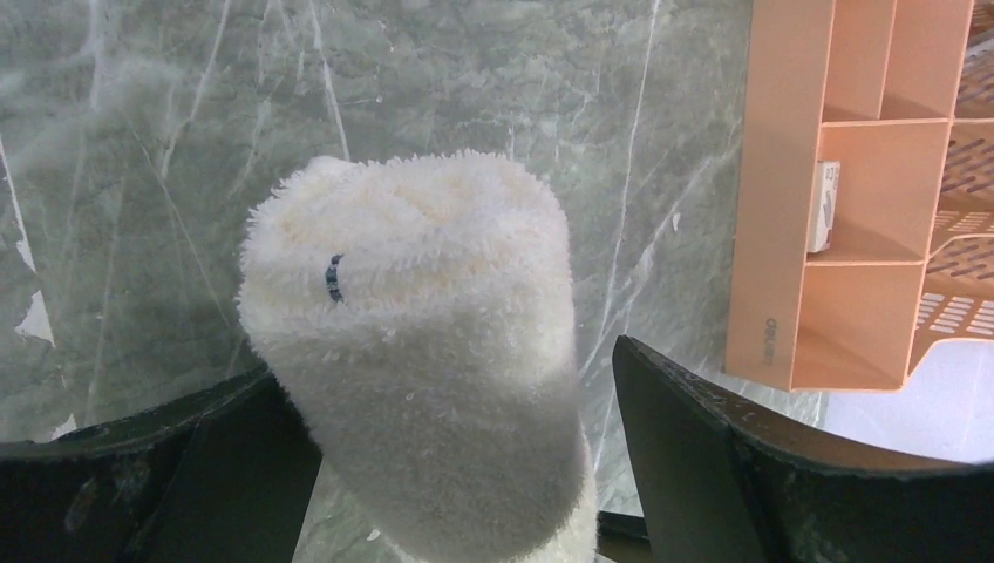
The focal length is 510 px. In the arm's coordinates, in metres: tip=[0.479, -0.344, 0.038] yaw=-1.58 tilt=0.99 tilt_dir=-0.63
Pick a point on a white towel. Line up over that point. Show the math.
White towel: at (404, 296)
Going straight down, the gripper lands at: (418, 326)
Gap right in the image ≈ -0.046 m
Gap up in the image ≈ 0.025 m
Image right, in the arm's axes = (cos(yaw), sin(yaw)) = (cos(-1.58), sin(-1.58)) = (-0.009, -1.000)
Image up, in the arm's axes = (-sin(yaw), cos(yaw)) = (1.000, -0.009)
Move = gap right · image right + gap up · image up = -0.046 · (-0.009, -1.000) + 0.025 · (1.000, -0.009) = (0.025, 0.046) m
Goal = tip + move = (0.479, -0.344) + (0.025, 0.046) = (0.504, -0.298) m
Length of the move = √(0.025² + 0.046²) = 0.052 m
Lined up already (within 0.02 m)? 0.052 ≥ 0.02, so no
